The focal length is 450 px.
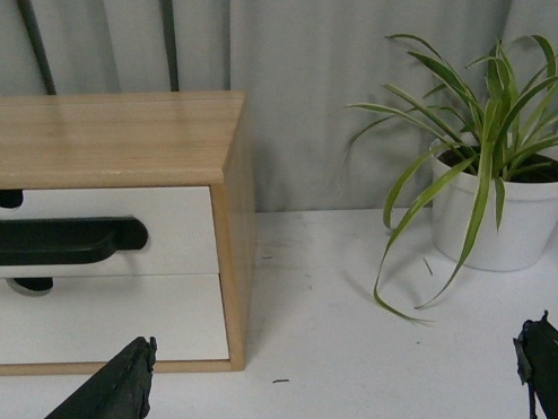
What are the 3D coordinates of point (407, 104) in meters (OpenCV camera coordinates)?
(0.180, -0.146, 0.639)

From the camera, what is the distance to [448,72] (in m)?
0.60

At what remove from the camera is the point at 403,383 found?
0.42m

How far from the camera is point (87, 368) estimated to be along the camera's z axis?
43.5 cm

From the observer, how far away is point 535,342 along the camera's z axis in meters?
0.09

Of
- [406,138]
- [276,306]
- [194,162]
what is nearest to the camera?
[194,162]

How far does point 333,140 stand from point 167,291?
1.234 feet

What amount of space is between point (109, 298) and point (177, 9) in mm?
359

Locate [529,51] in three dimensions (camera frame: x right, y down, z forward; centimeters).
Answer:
(32.1, -20.2, 58.5)

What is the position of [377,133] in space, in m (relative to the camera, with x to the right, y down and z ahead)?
(0.144, -0.109, 0.662)

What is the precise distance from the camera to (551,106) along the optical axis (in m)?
0.60

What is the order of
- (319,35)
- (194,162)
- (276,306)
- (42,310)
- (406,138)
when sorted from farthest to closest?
1. (406,138)
2. (319,35)
3. (276,306)
4. (42,310)
5. (194,162)

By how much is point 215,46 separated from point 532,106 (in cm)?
40.2

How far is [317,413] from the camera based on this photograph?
38.9cm

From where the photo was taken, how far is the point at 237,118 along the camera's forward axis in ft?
1.50

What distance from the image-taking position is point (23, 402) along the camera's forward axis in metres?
0.41

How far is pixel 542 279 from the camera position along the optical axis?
55.5 centimetres

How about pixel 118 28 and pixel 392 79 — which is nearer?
pixel 118 28

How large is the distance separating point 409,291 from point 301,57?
0.33m

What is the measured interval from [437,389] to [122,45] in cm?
52.7

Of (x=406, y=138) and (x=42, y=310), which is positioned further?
(x=406, y=138)

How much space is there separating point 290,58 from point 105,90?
0.818ft

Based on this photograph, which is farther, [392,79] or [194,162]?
[392,79]
